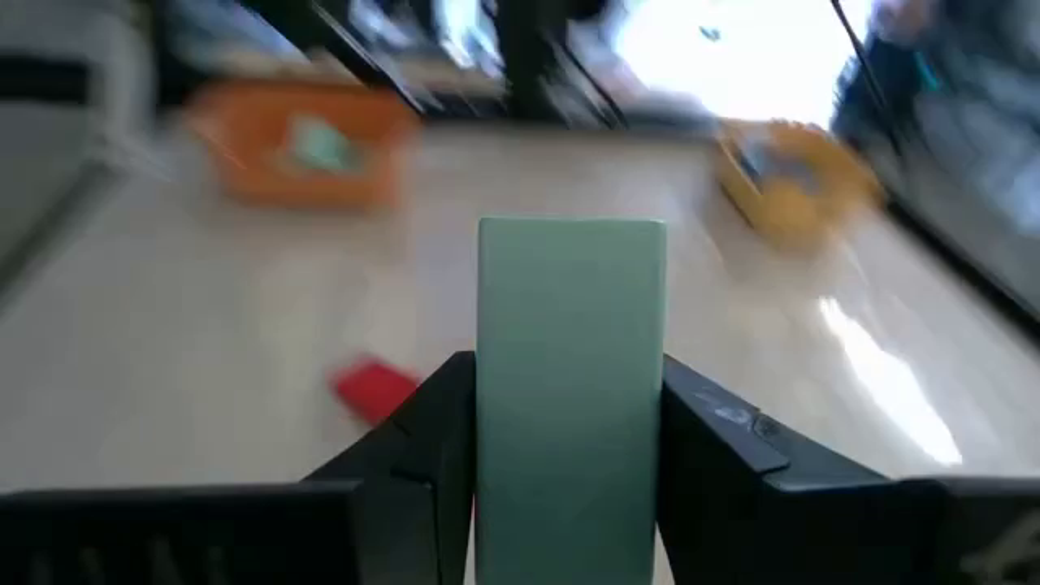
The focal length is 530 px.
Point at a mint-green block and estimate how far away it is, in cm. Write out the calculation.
Position in the image: (572, 273)
Opposite edges: (477, 400), (659, 404)
Apparent span = sqrt((659 - 477)^2 + (404 - 400)^2) = 182 px
Real span: about 3.0 cm
Depth = focal length * real span / apparent span = 530 * 3.0 / 182 = 8.7 cm
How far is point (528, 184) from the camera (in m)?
0.495
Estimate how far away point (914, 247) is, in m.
0.492
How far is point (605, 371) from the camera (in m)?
0.086
